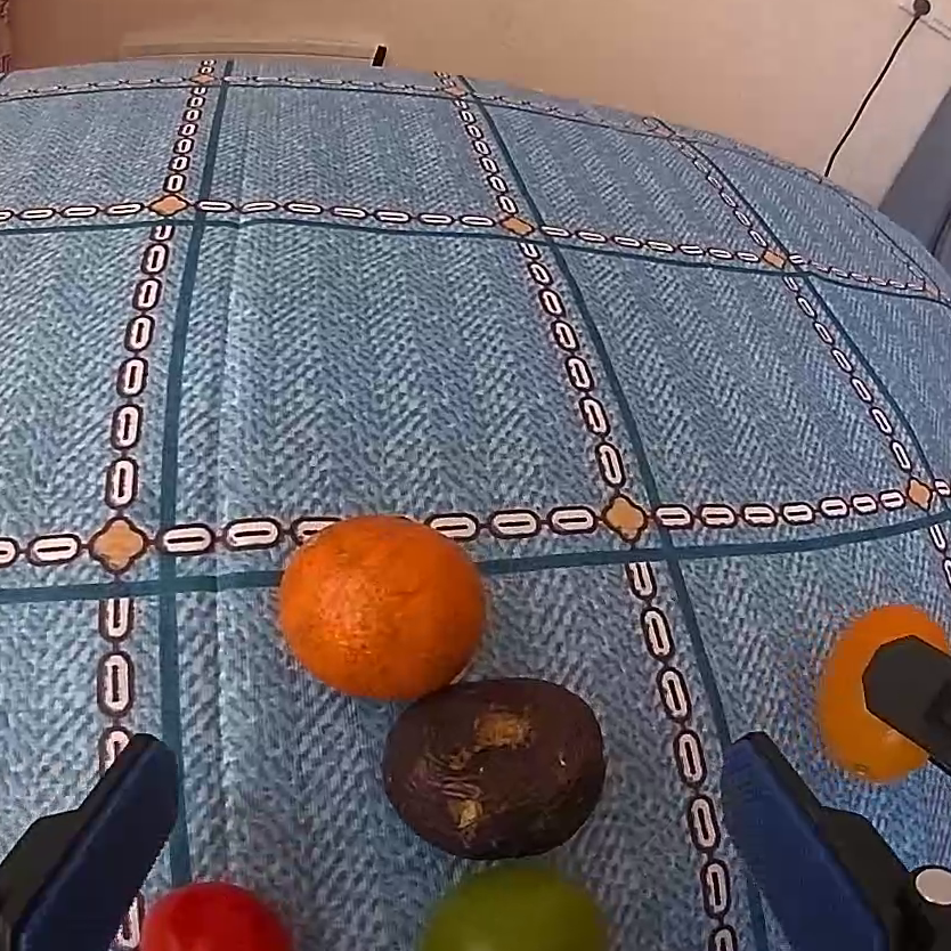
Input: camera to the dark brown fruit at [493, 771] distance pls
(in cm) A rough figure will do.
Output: 12
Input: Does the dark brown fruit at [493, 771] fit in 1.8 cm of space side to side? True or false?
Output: false
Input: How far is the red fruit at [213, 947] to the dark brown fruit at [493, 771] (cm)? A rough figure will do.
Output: 6
